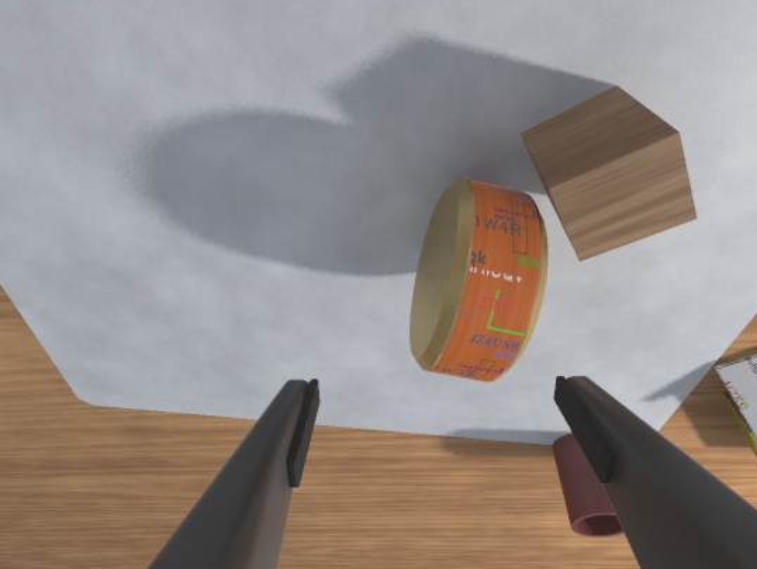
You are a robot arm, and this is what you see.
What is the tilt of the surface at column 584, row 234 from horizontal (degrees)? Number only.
0
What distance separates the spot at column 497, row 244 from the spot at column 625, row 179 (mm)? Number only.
49
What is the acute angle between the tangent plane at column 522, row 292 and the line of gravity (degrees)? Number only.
52
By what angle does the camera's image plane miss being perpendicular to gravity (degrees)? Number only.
42
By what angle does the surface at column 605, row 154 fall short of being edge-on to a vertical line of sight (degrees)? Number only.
0
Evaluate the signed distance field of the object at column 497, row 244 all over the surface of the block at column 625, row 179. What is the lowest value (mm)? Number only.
6
